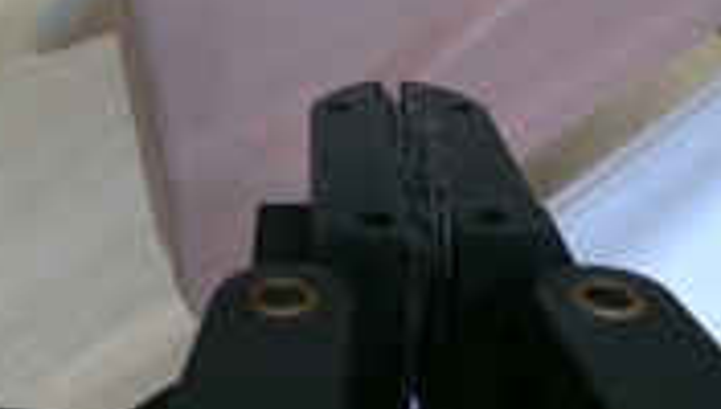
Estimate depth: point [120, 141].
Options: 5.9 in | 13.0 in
13.0 in
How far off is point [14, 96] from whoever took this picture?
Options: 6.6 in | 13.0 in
13.0 in
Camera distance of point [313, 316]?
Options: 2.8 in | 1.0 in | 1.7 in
2.8 in
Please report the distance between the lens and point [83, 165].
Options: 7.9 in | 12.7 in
12.7 in
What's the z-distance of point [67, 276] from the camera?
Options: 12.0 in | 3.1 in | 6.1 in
12.0 in
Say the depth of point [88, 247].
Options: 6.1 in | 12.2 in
12.2 in
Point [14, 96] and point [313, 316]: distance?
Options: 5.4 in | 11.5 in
11.5 in
